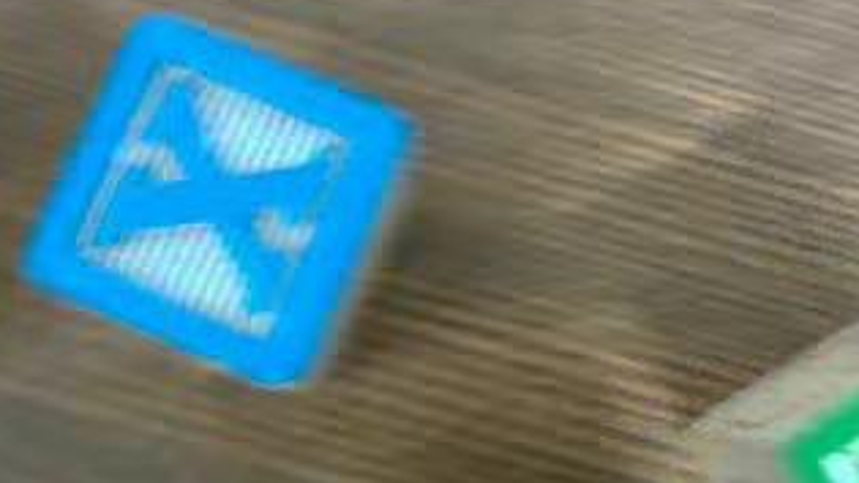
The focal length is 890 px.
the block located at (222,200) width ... 0.031 metres
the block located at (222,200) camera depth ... 0.088 metres
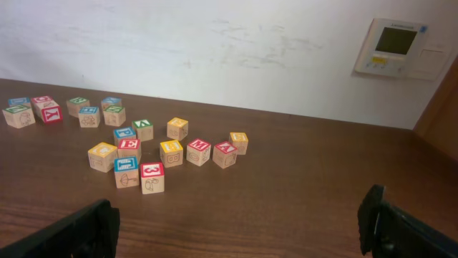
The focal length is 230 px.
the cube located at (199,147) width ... 0.042 metres
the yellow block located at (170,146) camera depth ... 0.382 metres
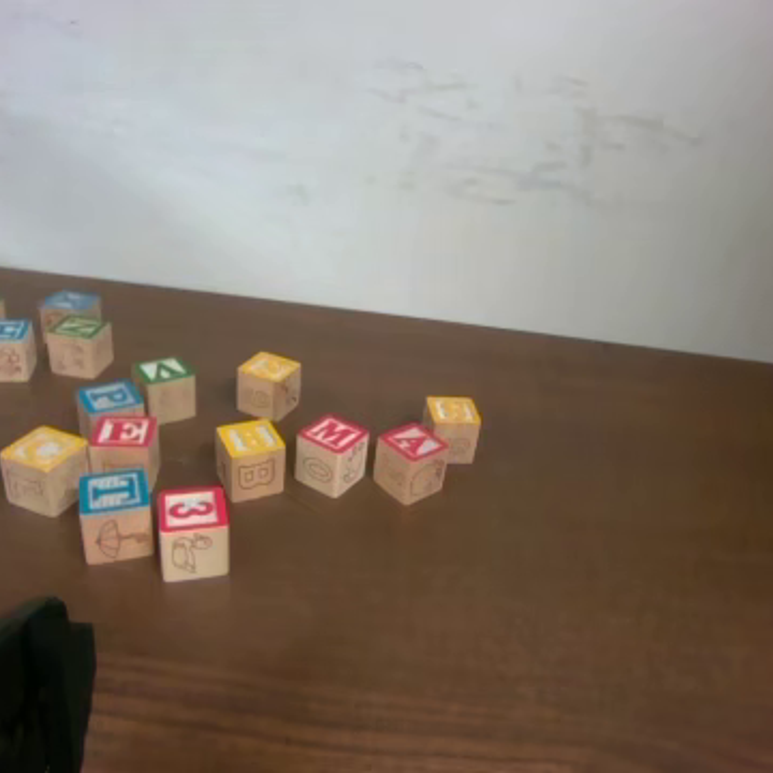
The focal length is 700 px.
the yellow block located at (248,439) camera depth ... 0.382 metres
